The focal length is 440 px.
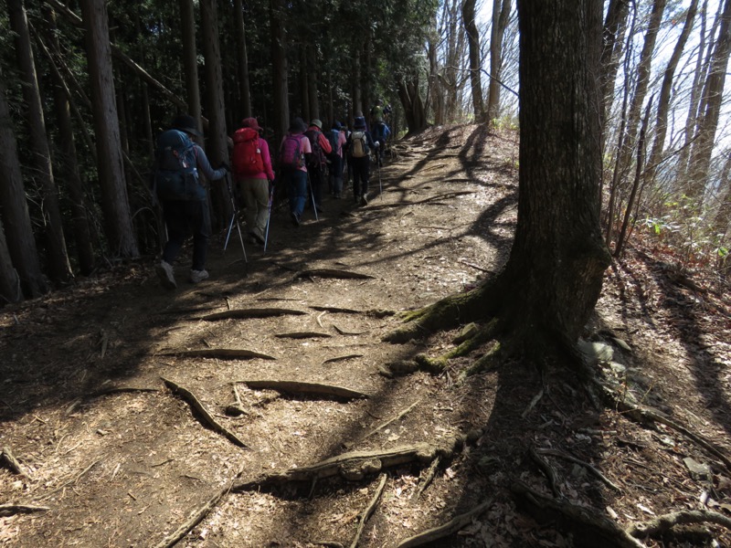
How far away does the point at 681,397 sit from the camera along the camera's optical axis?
3.60 meters

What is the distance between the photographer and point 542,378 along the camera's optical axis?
354 cm

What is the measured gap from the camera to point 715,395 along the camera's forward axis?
3641mm

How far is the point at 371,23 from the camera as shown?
1189cm

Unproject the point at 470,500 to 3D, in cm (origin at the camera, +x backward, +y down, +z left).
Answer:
(-267, 138, -64)

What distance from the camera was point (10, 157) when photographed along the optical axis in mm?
8766

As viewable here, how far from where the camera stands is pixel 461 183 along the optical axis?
11.7 meters

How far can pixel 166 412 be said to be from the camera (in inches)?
146

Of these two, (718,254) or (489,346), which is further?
(718,254)

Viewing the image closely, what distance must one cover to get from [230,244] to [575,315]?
21.7 feet

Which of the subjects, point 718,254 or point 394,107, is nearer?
point 718,254

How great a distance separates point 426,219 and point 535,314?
5505 millimetres

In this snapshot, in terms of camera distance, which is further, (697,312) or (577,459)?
(697,312)

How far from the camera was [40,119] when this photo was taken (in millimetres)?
10516

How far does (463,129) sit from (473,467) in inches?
731

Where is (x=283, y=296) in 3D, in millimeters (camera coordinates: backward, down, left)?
(-5883, 301, 1098)

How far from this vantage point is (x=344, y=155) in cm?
1453

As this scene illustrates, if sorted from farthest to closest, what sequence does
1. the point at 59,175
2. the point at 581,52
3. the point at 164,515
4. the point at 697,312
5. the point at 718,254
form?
the point at 59,175, the point at 718,254, the point at 697,312, the point at 581,52, the point at 164,515

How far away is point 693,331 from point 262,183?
639cm

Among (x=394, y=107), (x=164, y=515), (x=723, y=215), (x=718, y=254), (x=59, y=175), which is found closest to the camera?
(x=164, y=515)

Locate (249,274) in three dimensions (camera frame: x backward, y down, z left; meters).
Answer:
(-6.79, 0.01, 1.79)

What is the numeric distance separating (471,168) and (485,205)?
407 cm

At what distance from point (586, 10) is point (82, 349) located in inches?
228
